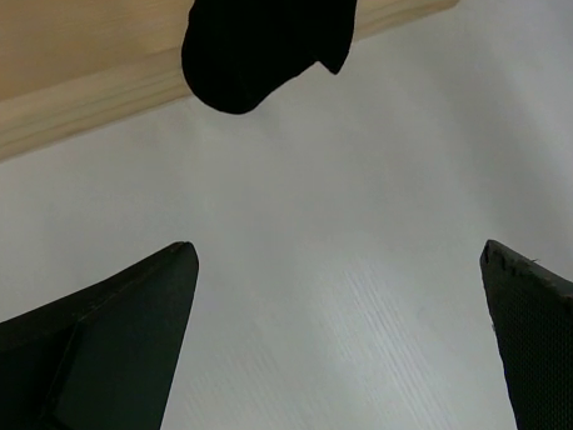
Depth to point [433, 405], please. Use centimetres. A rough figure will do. ~38 centimetres
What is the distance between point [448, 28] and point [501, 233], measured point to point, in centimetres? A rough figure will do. ~22 centimetres
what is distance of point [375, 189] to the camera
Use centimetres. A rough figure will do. ~42 centimetres
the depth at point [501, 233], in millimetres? ~430 millimetres
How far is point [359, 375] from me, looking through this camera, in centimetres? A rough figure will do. ~37 centimetres
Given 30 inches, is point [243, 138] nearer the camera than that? Yes
